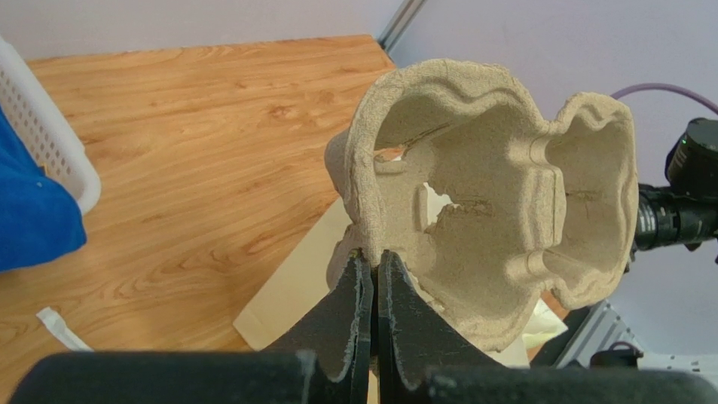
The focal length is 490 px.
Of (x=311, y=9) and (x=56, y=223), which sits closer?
(x=56, y=223)

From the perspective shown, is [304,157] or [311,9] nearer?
[304,157]

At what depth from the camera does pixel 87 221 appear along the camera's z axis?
0.55 metres

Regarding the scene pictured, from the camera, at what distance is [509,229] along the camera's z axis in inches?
6.88

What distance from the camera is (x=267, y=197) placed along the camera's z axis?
0.69 metres

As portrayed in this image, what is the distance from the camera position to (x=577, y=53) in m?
0.87

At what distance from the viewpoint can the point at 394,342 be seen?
8.1 cm

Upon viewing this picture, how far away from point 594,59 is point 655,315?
500mm

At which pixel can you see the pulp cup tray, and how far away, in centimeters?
(490, 209), 18.0 centimeters

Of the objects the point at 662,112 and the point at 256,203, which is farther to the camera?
the point at 662,112

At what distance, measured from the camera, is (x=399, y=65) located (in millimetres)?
1121

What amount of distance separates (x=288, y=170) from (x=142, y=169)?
0.20m

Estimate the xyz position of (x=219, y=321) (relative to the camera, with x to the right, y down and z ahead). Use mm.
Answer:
(-157, 135, 557)

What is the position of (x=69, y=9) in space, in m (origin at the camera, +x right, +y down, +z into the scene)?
(-0.347, -0.231, 0.596)

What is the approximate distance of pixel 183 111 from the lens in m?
0.70

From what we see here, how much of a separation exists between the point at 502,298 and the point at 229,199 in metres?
0.53

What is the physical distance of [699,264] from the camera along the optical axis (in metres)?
0.84

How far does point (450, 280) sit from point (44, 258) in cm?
36.3
